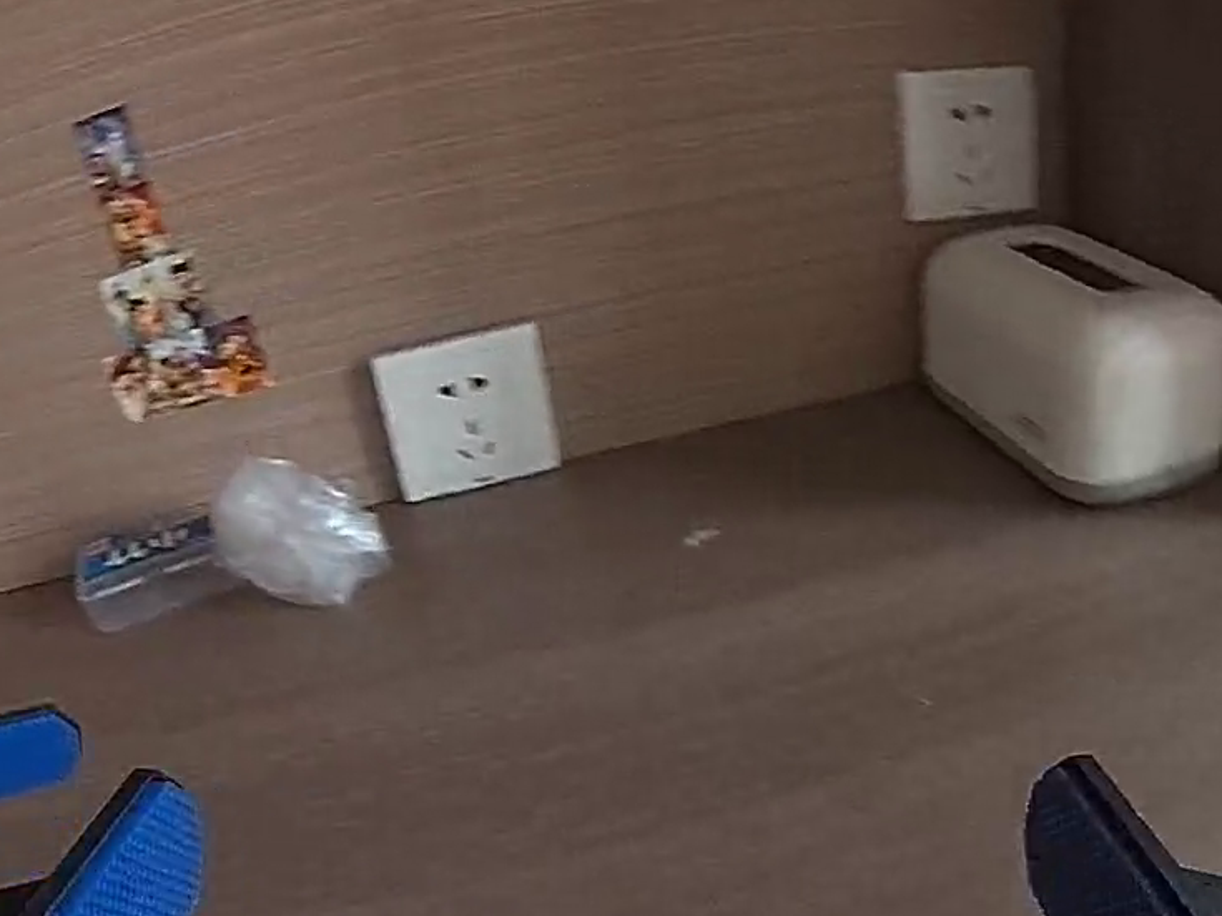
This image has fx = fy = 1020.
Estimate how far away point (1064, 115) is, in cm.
52.2
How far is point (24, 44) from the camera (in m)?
0.40
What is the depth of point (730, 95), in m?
0.49
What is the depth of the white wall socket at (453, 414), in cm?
53.2
